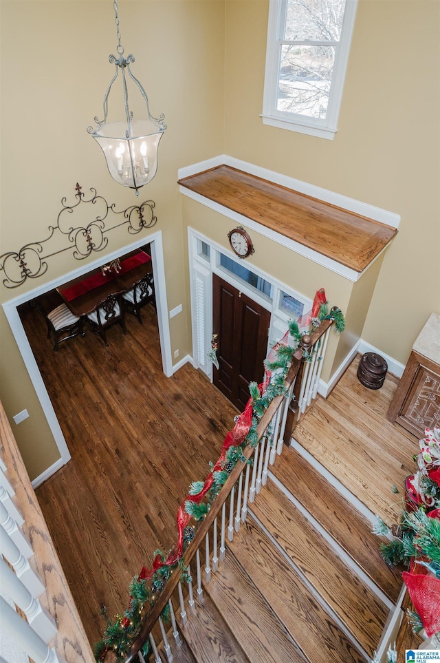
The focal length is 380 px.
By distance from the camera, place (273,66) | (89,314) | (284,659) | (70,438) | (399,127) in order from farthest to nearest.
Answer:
(89,314) > (70,438) > (273,66) > (399,127) > (284,659)

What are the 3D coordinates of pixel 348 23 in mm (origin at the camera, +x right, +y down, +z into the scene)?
(1019, -2434, 3006)

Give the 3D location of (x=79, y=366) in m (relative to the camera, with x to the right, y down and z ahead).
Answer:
(-2.32, 0.58, 6.28)

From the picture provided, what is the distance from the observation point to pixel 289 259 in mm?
3617

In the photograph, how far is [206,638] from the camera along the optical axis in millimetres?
2627

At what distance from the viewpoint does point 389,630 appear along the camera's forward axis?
2291 millimetres

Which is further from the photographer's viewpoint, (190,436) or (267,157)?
(190,436)

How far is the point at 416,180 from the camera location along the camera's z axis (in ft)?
10.3

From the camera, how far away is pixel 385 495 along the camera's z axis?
119 inches

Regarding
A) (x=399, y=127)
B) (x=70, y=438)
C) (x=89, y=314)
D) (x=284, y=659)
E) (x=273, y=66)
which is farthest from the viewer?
(x=89, y=314)

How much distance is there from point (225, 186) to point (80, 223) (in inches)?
65.7

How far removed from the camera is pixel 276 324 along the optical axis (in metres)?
4.24

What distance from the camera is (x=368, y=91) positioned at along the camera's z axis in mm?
3135

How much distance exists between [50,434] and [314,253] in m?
3.72

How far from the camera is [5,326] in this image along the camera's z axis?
3.61m

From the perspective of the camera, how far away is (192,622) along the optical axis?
8.81 feet

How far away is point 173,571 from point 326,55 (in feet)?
13.4

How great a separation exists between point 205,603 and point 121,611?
1563 millimetres

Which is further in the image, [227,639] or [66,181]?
[66,181]

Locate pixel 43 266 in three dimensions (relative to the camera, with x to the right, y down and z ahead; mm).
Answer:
(-1709, -626, 3688)

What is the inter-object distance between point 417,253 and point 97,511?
4454 mm

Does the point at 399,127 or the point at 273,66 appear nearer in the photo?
the point at 399,127

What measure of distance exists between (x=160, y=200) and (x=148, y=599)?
3.80 metres
